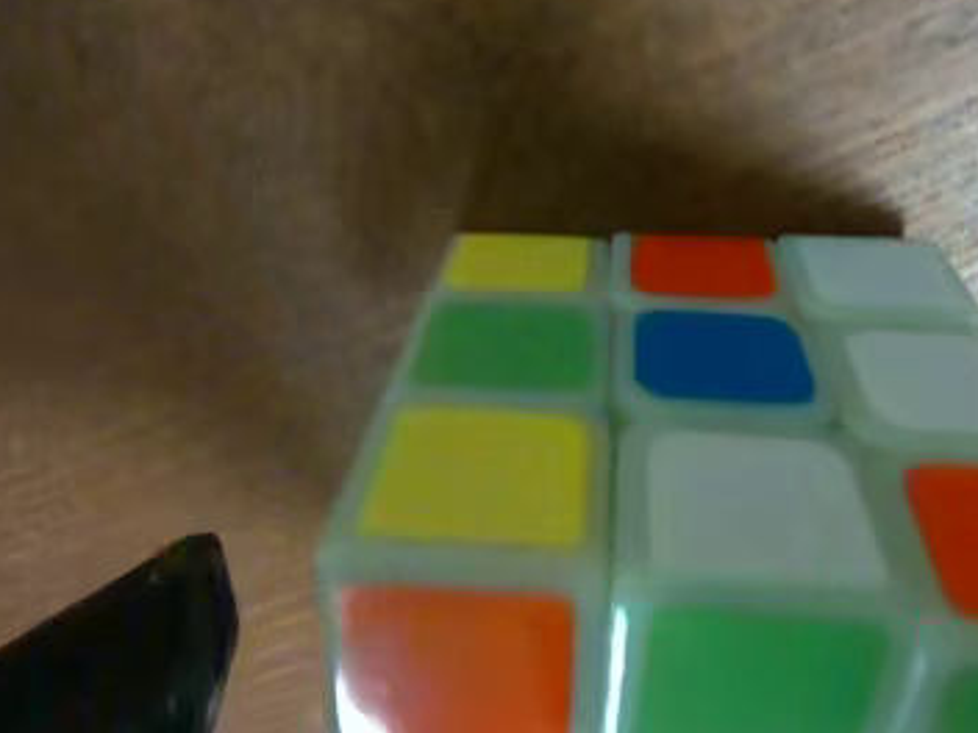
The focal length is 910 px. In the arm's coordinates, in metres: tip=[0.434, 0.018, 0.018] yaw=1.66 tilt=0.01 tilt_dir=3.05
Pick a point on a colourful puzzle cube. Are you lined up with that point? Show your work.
Colourful puzzle cube: at (840, 578)
Spot straight below the gripper: (600, 440)
Error right in the image ≈ 0.015 m
Error up in the image ≈ 0.029 m, after correcting for the viewing angle (in raw pixels, the point is below the landing spot)
Image right, in the arm's axes = (cos(yaw), sin(yaw)) = (cos(1.66), sin(1.66)) = (-0.089, 0.996)
Image up, in the arm's axes = (-sin(yaw), cos(yaw)) = (-0.996, -0.089)
Move = error right · image right + error up · image up = 0.015 · (-0.089, 0.996) + 0.029 · (-0.996, -0.089) = (-0.030, 0.012) m
Goal = tip + move = (0.434, 0.018) + (-0.030, 0.012) = (0.404, 0.030) m
Length of the move = √((-0.030)² + 0.012²) = 0.032 m
Lined up (within 0.02 m)? 0.032 ≥ 0.02, so no
